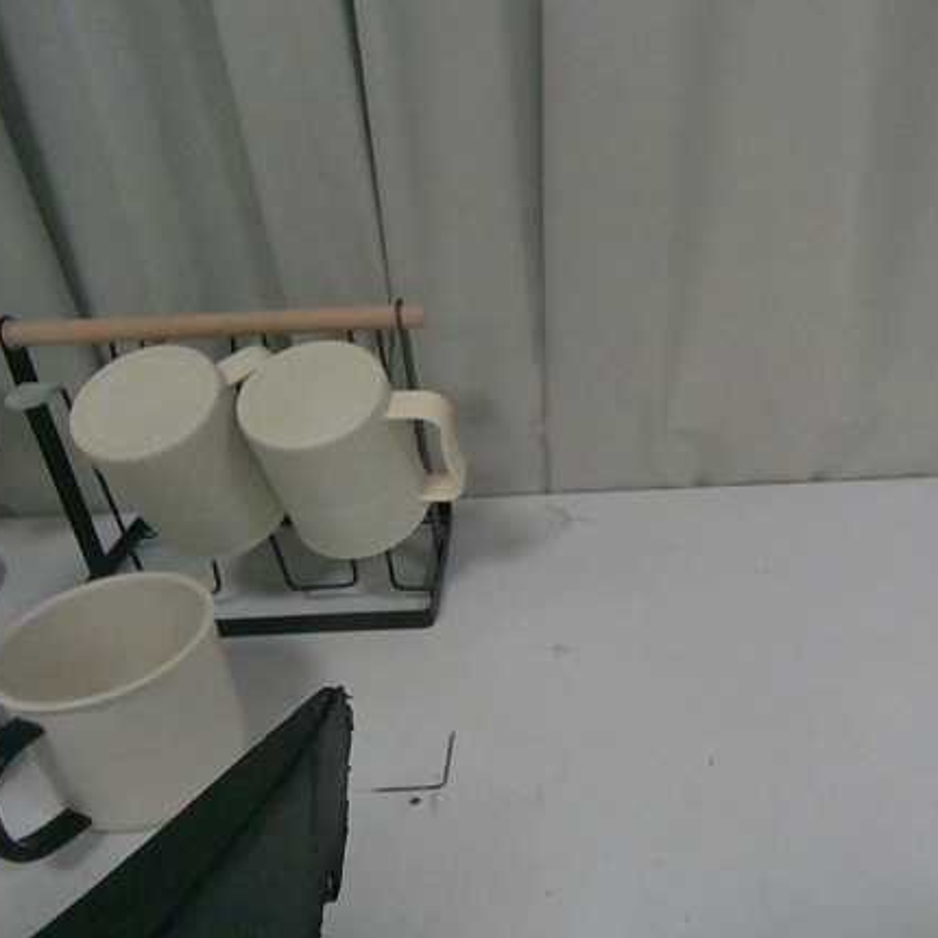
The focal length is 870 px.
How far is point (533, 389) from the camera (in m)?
0.59
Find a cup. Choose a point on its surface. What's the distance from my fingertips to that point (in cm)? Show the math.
Where the fingertips would meet: pixel (666, 692), depth ≈ 10.0 cm
Cup: pixel (323, 419), depth ≈ 42.5 cm
Forward = object depth − fingertip depth = 42.5 − 10.0 = 32.5 cm
Right of the fingertips ≈ -14.2 cm
Down from the fingertips ≈ -6.0 cm
Distance = √(forward² + right² + down²) = √(32.5² + (-14.2)² + (-6.0)²) = 36.0 cm
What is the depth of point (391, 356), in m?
0.50
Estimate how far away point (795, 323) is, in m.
0.57
